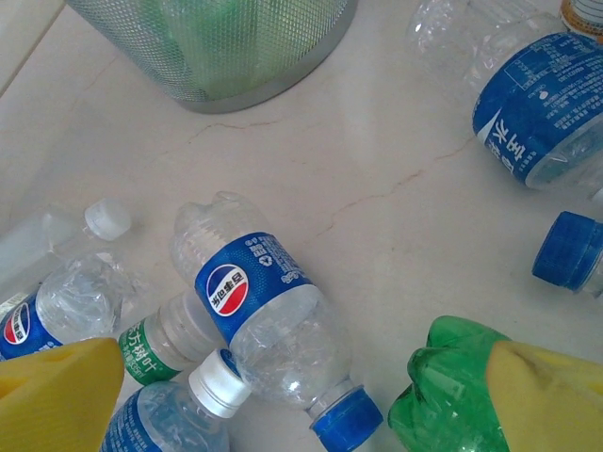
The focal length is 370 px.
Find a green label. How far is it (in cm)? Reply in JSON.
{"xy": [147, 369], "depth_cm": 20.6}
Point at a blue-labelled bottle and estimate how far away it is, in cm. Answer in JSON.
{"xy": [287, 341], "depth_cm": 17.3}
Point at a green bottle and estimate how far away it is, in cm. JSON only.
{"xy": [445, 413], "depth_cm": 13.7}
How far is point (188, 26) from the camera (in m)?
0.240
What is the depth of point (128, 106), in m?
0.388
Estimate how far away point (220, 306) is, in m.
0.190
